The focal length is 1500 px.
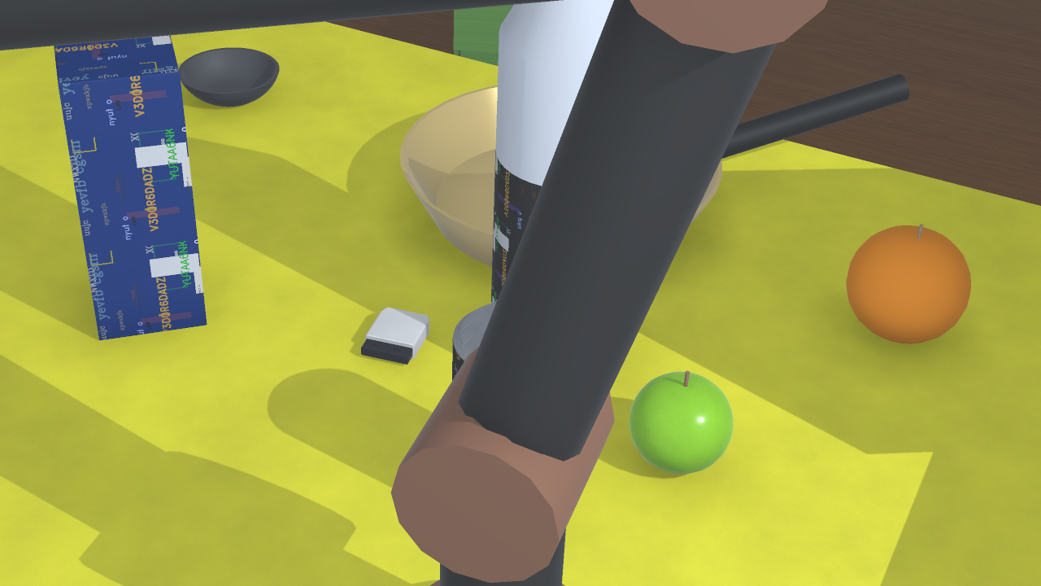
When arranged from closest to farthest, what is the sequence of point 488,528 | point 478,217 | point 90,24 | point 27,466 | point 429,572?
point 90,24, point 488,528, point 429,572, point 27,466, point 478,217

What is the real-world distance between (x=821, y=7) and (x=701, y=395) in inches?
17.08

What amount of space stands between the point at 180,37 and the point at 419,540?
0.81 m

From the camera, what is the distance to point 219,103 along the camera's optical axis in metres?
1.24

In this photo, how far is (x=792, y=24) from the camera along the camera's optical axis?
0.48 meters

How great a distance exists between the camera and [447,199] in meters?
1.14

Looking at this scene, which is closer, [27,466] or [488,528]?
[488,528]

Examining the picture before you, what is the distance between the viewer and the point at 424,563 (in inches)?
32.96

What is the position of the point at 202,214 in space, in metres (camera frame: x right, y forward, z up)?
(-0.237, 1.118, 0.059)

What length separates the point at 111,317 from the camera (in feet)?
3.22

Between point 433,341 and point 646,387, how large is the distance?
0.17 meters

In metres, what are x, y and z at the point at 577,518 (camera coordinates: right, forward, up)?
(0.033, 0.870, -0.131)

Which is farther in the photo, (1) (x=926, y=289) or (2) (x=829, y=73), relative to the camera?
(2) (x=829, y=73)

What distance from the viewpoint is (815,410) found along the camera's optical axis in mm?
958

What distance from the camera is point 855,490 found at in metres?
0.90

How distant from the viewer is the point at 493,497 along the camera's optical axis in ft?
2.10

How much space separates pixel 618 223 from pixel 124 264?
49.8cm
